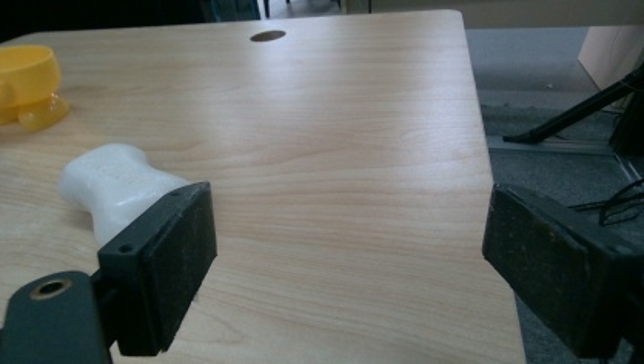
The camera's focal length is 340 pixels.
How far is point [569, 156] from where the picture was taken in m? Format: JSON
Answer: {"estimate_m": 0.912}
For this image, determine the depth of point [36, 110]. In m, please. Format: JSON
Answer: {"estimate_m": 0.299}
So how far is point [413, 272] from point [569, 156] in m? Format: JSON
Answer: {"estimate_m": 1.007}
Tell which is farther away: point [67, 192] or point [264, 73]. Format: JSON
Answer: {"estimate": "point [264, 73]"}
Can you tell me which is farther away, point [538, 70] or point [97, 176]? Format: JSON
Answer: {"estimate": "point [538, 70]"}
Has point [413, 272] got more than 0.06 metres of space between it and the camera? Format: JSON
Answer: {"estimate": true}
How far is point [538, 70] from point [36, 110] in m? Format: JSON
Answer: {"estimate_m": 1.533}
